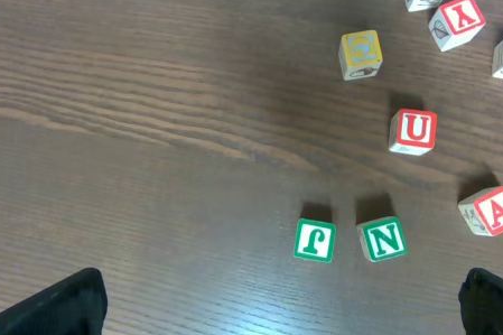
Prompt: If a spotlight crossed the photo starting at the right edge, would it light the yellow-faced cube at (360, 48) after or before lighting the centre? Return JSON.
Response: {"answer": "before"}

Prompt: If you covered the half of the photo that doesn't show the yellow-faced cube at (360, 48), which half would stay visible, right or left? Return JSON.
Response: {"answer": "right"}

